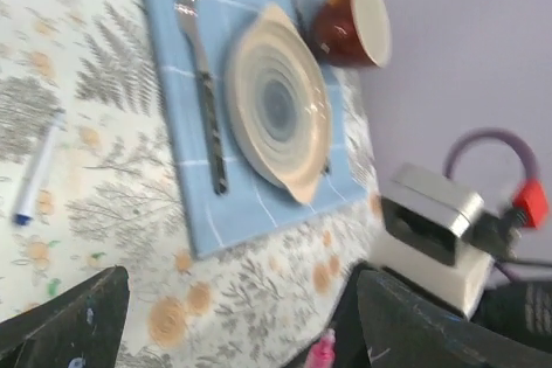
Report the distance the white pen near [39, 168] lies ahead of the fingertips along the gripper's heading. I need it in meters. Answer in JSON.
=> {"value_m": 0.140}
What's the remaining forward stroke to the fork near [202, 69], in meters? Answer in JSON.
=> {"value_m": 0.303}
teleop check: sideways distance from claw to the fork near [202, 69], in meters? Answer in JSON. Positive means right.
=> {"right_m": -0.041}
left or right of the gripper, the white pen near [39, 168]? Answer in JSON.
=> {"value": "left"}
